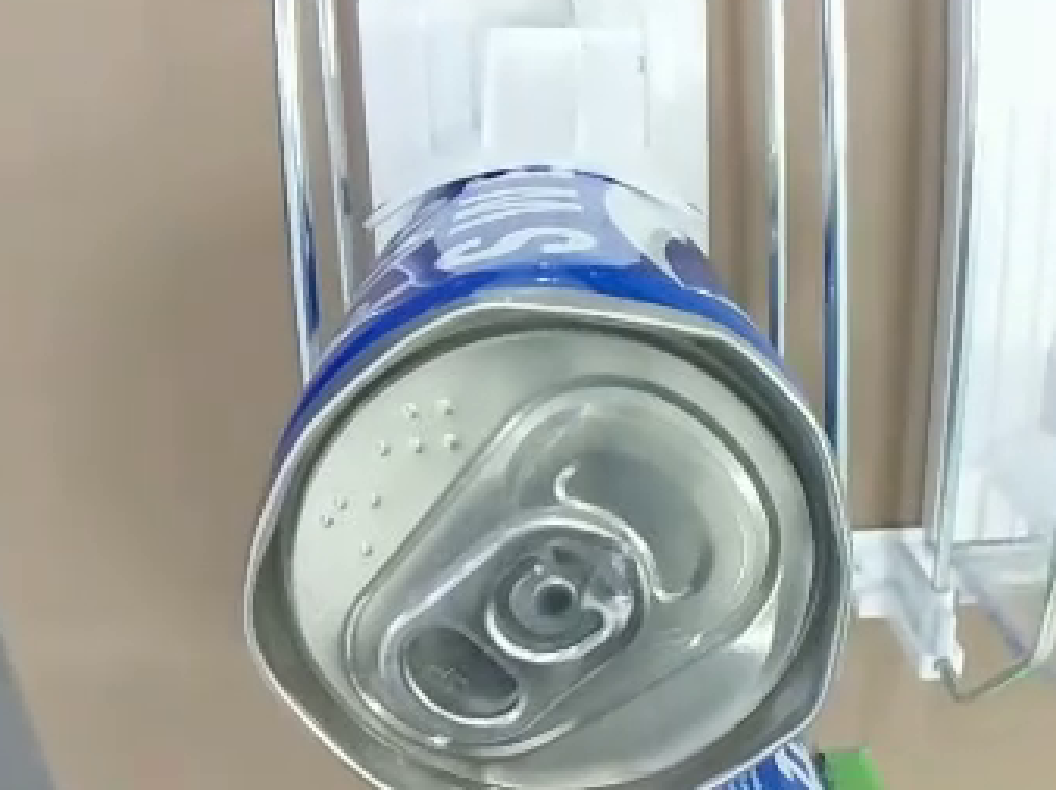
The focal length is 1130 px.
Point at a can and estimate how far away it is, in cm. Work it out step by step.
Position in the image: (545, 585)
Edge pixels: (308, 390), (836, 654)
Span in the image = √((836 - 308)² + (654 - 390)²) = 590 px
Physical span ≈ 4.7 cm
Distance from the camera = focal length · physical span / span in the image = 1130 · 4.7 / 590 = 9.0 cm
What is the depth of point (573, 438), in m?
0.083
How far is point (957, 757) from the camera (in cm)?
28.3
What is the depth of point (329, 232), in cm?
21.4
